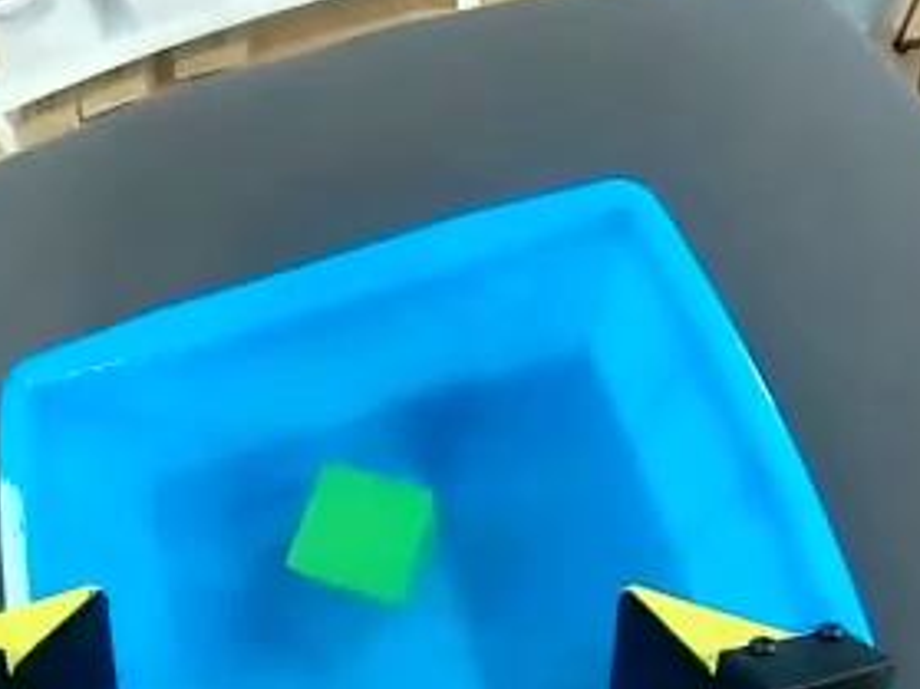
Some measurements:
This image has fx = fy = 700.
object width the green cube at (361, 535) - 1.2 inches
